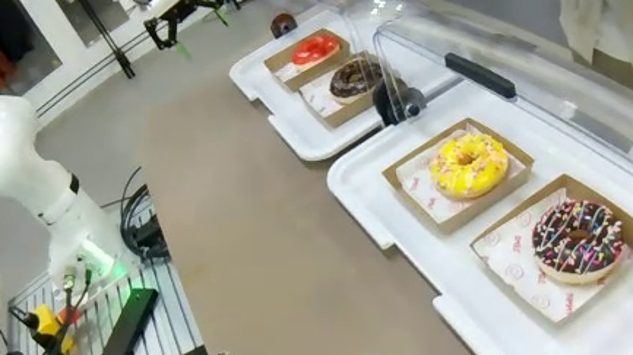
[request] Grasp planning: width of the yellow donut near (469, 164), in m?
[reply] 0.092 m, roughly.
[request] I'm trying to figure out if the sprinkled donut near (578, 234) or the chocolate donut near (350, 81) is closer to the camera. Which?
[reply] The sprinkled donut is nearer.
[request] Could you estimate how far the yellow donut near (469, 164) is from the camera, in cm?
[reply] I'd say 61.9 cm.
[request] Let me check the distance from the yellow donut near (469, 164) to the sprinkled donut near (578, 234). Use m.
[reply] Just about 0.172 m.
